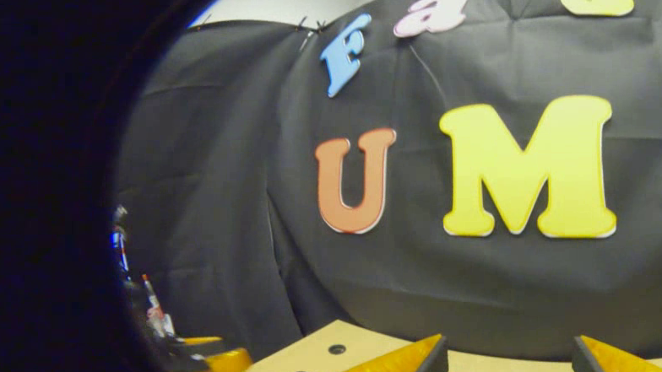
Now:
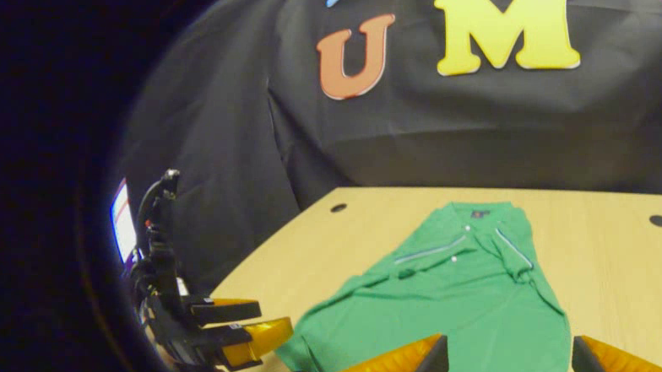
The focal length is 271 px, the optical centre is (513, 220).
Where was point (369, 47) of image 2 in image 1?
[368, 172]
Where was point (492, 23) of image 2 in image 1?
[509, 165]
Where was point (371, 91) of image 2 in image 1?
[370, 232]
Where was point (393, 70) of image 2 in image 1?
[395, 211]
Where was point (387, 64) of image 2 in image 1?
[387, 201]
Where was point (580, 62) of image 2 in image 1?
[616, 228]
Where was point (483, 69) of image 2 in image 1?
[497, 233]
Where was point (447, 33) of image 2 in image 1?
[455, 174]
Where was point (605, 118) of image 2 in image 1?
[639, 291]
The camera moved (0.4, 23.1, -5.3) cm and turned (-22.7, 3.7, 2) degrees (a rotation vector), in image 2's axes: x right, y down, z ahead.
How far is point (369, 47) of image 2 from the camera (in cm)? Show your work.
Same point in image 1: (368, 172)
Lens distortion: too large to triangulate
Depth ≈ 54.9 cm
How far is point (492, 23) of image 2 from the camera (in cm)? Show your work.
Same point in image 1: (509, 165)
Lens distortion: too large to triangulate
Depth ≈ 48.6 cm
